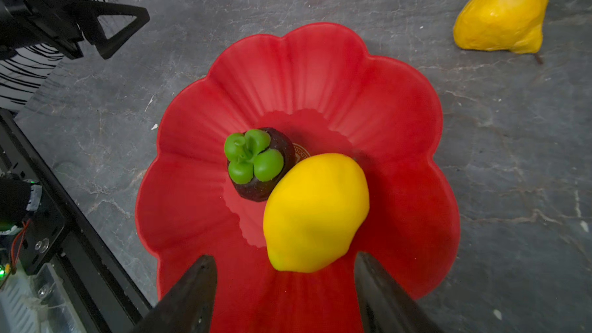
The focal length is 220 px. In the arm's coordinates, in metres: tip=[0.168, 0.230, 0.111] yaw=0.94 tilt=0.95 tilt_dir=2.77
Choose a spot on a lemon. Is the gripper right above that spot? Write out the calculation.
Lemon: pixel (313, 212)
Spot straight below the gripper: (309, 258)
Gap right in the picture ≈ 0.006 m
Gap up in the picture ≈ 0.024 m
Picture right, in the arm's axes = (cos(yaw), sin(yaw)) = (cos(0.94), sin(0.94)) = (0.590, 0.808)
Picture up, in the arm's axes = (-sin(yaw), cos(yaw)) = (-0.808, 0.590)
Move = gap right × picture right + gap up × picture up = 0.006 × (0.590, 0.808) + 0.024 × (-0.808, 0.590) = (-0.016, 0.019) m
Target = tip + move = (0.168, 0.230) + (-0.016, 0.019) = (0.152, 0.249) m
Distance to move = √((-0.016)² + 0.019²) = 0.025 m
Lined up (within 0.02 m)? 0.025 ≥ 0.02, so no
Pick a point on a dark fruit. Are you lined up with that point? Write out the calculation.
Dark fruit: pixel (259, 165)
Spot straight below the gripper: (309, 258)
Gap right in the picture ≈ -0.031 m
Gap up in the picture ≈ 0.056 m
Picture right, in the arm's axes = (cos(yaw), sin(yaw)) = (cos(0.94), sin(0.94)) = (0.590, 0.808)
Picture up, in the arm's axes = (-sin(yaw), cos(yaw)) = (-0.808, 0.590)
Move = gap right × picture right + gap up × picture up = -0.031 × (0.590, 0.808) + 0.056 × (-0.808, 0.590) = (-0.064, 0.008) m
Target = tip + move = (0.168, 0.230) + (-0.064, 0.008) = (0.104, 0.238) m
Distance to move = √((-0.064)² + 0.008²) = 0.064 m
Lined up (within 0.02 m)? 0.064 ≥ 0.02, so no
